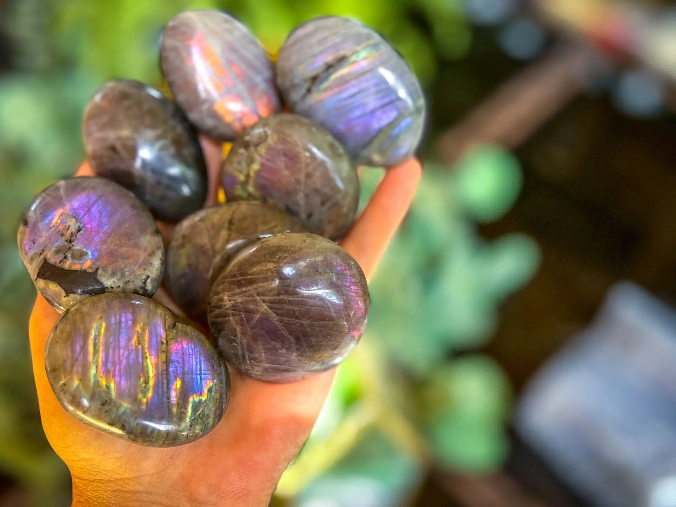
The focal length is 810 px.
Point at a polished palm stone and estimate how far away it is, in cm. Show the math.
Pixel: (136, 371)
Endpoints: (51, 332), (224, 412)
Span in pixels = √((224 - 51)² + (412 - 332)²) = 191 px
Physical span ≈ 5.8 cm
Depth = focal length × physical span / span in pixels = 810 × 5.8 / 191 = 24.6 cm
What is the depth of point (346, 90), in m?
0.305
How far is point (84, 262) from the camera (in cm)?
26.7
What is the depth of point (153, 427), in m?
0.244
